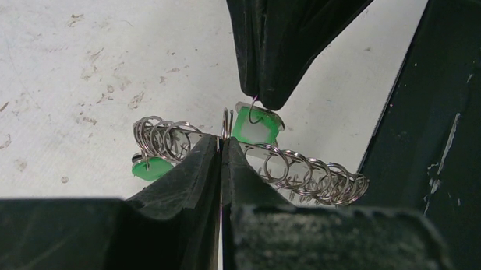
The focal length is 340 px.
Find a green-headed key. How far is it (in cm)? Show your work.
Pixel: (255, 127)
Edge pixels: (235, 120), (279, 131)
Apparent span = √((279 - 235)² + (131 - 120)²) = 45 px
Real span ≈ 2.1 cm
Distance = focal length · real span / apparent span = 340 · 2.1 / 45 = 15.9 cm
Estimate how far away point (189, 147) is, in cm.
16.5
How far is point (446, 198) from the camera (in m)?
0.303
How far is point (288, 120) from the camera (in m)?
0.337
